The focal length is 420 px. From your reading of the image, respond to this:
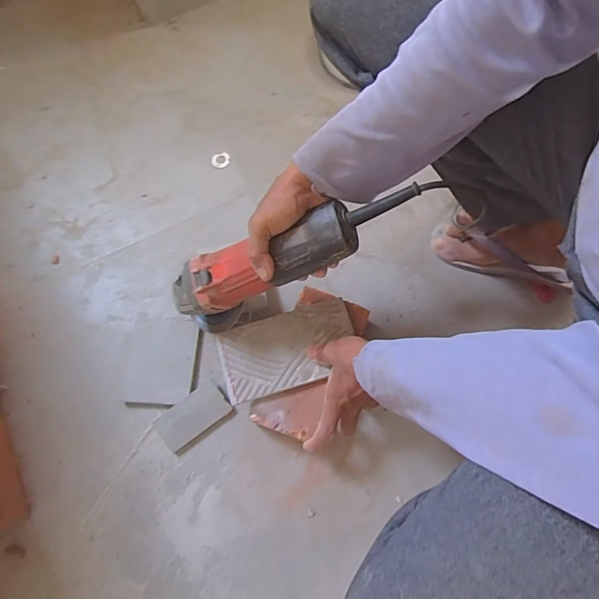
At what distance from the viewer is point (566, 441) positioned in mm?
232

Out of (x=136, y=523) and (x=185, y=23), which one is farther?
(x=185, y=23)

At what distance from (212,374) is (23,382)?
0.872ft

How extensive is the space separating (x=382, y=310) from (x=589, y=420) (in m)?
0.39

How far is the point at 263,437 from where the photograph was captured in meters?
0.56

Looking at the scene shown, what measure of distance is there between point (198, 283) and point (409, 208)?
0.36m

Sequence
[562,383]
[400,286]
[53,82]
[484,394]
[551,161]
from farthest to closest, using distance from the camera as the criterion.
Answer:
1. [53,82]
2. [400,286]
3. [551,161]
4. [484,394]
5. [562,383]

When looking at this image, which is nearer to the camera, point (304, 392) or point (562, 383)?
point (562, 383)

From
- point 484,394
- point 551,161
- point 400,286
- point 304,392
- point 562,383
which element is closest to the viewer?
point 562,383

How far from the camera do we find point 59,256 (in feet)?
2.12

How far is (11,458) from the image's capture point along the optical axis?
1.832ft

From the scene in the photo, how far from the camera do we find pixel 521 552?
0.822ft

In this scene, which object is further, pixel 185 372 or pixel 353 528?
pixel 185 372

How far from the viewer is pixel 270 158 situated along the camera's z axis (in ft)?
2.29

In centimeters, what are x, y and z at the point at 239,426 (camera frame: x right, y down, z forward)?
(-7.9, 16.7, 55.8)

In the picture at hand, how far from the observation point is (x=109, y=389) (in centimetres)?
58.6

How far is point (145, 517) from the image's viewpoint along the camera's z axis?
20.78 inches

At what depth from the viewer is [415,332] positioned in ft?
1.97

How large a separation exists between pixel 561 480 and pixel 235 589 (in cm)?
42.4

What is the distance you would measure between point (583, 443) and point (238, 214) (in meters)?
0.55

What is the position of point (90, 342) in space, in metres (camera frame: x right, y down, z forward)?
(-0.298, 0.062, 0.607)

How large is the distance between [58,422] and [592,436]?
0.60m

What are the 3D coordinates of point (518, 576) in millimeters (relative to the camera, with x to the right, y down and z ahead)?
(126, 159, 244)
